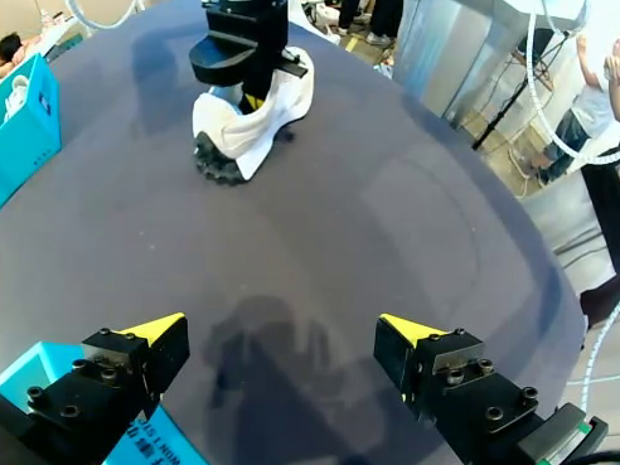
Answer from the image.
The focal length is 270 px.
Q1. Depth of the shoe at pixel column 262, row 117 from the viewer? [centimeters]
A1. 29.1

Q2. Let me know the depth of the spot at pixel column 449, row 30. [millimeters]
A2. 485

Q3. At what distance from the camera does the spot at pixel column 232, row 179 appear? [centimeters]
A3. 34.2

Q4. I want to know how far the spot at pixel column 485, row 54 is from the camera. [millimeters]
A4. 501

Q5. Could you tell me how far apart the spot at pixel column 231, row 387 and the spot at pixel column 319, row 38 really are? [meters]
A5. 0.706

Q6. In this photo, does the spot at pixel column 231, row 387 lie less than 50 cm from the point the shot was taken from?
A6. yes

